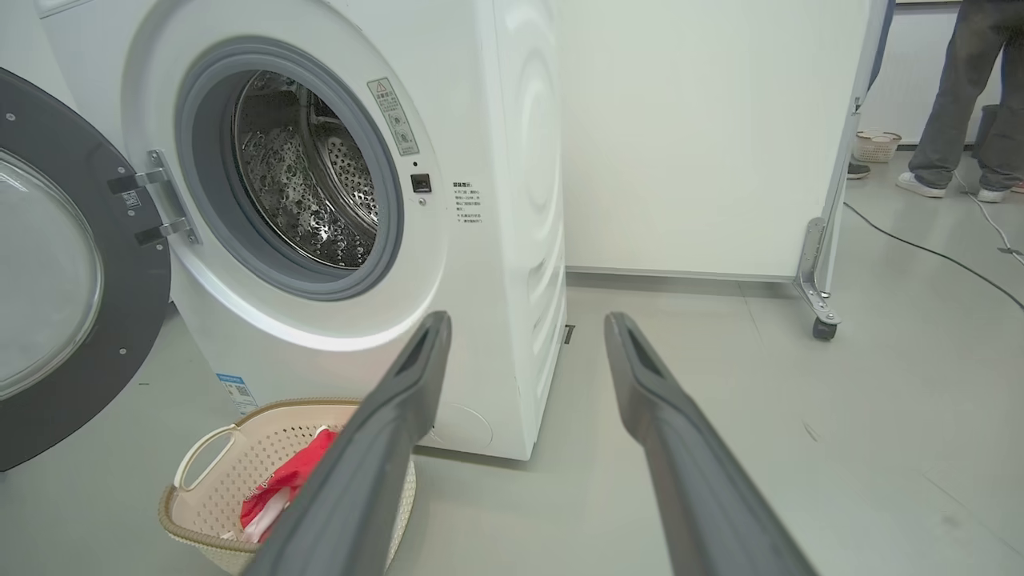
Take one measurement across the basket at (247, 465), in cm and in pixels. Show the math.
Actual size ≈ 22.9 cm
Endpoints: (192, 544), (293, 401)
Size in the image = √((293 - 192)² + (544 - 401)²) = 175 px
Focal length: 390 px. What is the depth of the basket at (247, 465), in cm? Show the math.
Distance from the camera = focal length × actual size / size in the image = 390 × 22.9 / 175 = 51.0 cm
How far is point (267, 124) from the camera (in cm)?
62.0
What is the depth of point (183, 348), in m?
1.066
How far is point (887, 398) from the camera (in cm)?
69.9
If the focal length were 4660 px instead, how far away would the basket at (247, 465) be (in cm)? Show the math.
Distance from the camera = focal length × actual size / size in the image = 4660 × 22.9 / 175 = 609.8 cm
